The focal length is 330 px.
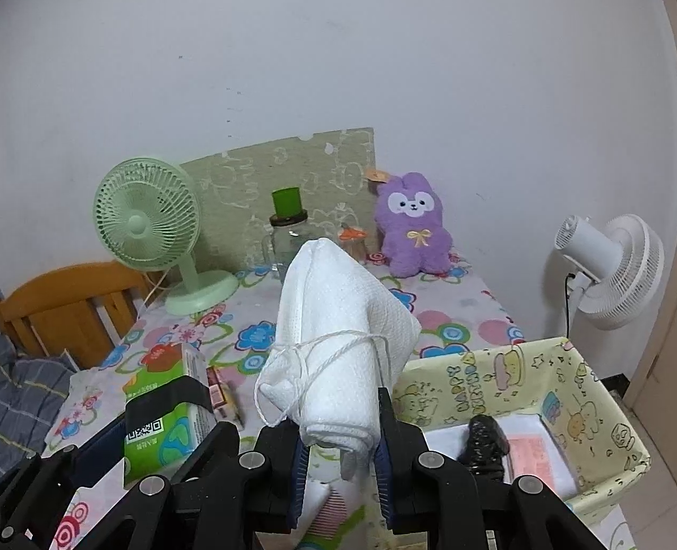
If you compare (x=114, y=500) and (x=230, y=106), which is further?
(x=230, y=106)

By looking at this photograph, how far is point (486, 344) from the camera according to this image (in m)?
0.40

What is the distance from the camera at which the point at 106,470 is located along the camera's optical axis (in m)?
0.10

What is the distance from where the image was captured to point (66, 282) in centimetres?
72.0

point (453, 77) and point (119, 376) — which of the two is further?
point (453, 77)

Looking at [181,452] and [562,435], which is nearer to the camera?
[181,452]

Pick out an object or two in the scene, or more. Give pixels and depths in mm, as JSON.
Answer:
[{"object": "white rolled towel", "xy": [342, 334], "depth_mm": 105}]

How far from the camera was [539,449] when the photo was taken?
22.2 centimetres

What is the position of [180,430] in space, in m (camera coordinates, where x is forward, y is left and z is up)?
(0.119, 0.070, -0.066)

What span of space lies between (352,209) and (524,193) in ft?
1.36

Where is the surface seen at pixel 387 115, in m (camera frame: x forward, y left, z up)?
(0.620, -0.101, 0.334)

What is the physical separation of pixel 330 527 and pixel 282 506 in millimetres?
214

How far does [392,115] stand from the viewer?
619 mm

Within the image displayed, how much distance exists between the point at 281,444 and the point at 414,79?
70.1 cm

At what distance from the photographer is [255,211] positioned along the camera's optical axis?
0.70 m

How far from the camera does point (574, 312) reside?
62.6cm

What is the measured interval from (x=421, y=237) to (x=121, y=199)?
53.2 centimetres

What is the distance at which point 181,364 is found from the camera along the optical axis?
0.15 m
